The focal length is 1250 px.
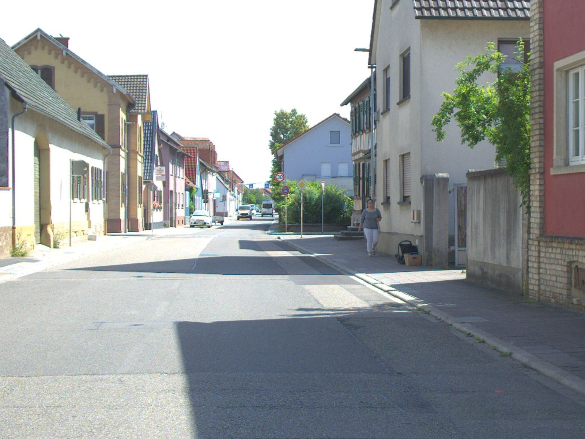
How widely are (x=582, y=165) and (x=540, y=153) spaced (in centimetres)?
118

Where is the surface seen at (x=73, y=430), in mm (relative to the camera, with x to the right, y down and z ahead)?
(-1462, 1401, 8402)

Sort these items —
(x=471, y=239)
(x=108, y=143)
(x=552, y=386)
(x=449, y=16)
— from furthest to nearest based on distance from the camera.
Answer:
(x=108, y=143) > (x=449, y=16) > (x=471, y=239) > (x=552, y=386)

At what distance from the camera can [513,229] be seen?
2085 cm

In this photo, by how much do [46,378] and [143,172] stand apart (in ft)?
226

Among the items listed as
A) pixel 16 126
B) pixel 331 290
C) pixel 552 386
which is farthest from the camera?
pixel 16 126

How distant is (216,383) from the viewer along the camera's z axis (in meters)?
10.5

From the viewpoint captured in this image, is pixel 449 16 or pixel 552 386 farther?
pixel 449 16

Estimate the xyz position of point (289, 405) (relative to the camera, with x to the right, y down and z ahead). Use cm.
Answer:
(-2, 139, 942)

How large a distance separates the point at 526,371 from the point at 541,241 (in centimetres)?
766

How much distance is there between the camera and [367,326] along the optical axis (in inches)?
626

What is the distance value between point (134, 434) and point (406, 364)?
4299 millimetres

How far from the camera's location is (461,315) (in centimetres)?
1673

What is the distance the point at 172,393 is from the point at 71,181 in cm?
3717

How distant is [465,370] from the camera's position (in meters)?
11.7

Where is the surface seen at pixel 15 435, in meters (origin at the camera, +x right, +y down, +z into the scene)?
(-1.83, 1.41, 8.27)

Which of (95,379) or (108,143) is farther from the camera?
(108,143)

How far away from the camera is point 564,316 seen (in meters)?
16.2

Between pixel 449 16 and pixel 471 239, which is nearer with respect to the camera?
pixel 471 239

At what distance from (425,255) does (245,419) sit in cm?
2077

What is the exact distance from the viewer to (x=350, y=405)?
9.51 meters

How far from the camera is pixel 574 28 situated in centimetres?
1723

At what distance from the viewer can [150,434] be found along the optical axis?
819cm
